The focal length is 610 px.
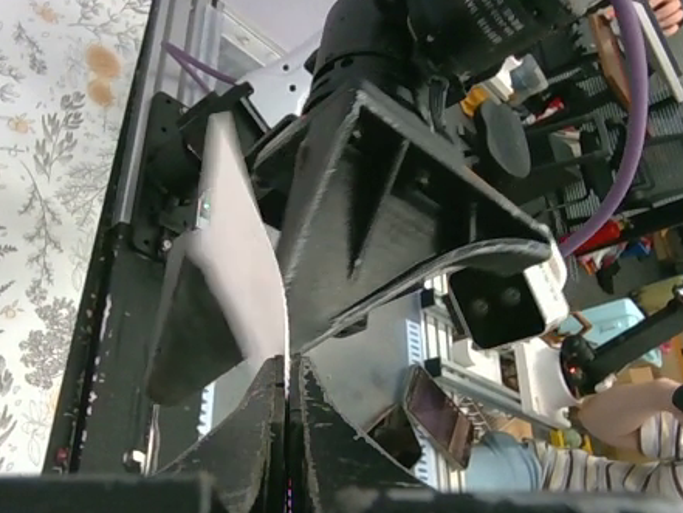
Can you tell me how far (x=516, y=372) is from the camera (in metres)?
1.085

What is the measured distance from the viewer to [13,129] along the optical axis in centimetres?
51.8

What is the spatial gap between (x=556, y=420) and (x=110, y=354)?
851mm

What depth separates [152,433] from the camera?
0.517 metres

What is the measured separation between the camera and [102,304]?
0.530 m

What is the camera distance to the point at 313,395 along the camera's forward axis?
112mm

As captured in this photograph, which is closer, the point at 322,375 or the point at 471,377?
the point at 322,375

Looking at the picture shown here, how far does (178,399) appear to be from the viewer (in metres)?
0.225

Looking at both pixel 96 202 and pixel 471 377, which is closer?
pixel 96 202

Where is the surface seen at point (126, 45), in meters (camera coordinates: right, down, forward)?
(-0.236, -0.231, 0.659)

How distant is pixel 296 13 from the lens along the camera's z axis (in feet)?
2.781

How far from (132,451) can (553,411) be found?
81.7 centimetres

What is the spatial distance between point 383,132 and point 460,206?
43 mm

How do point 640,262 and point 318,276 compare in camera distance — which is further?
point 640,262

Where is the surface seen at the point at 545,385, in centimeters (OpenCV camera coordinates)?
(36.0, 22.9, 109.1)

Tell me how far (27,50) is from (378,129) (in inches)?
19.85

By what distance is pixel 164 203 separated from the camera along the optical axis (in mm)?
608

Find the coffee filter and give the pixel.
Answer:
(242, 248)
